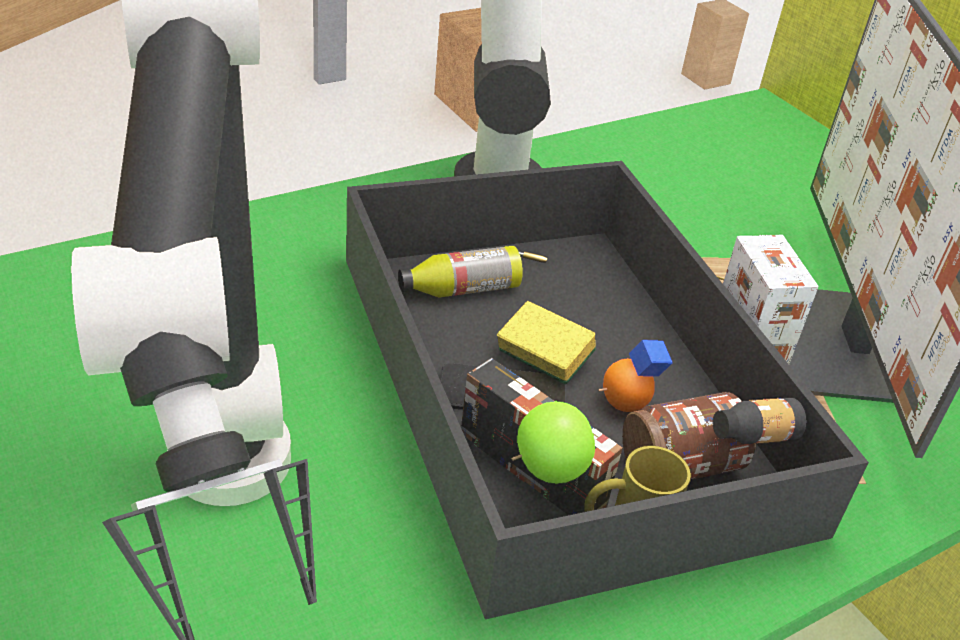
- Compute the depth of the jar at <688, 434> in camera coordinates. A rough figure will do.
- 1.1 meters
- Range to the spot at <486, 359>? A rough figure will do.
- 1.3 meters
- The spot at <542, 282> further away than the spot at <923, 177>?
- yes
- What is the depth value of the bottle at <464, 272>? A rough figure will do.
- 1.4 meters
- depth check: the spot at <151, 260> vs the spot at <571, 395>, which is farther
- the spot at <571, 395>
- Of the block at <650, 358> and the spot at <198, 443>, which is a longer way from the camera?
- the block at <650, 358>
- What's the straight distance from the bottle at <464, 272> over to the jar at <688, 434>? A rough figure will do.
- 0.4 meters
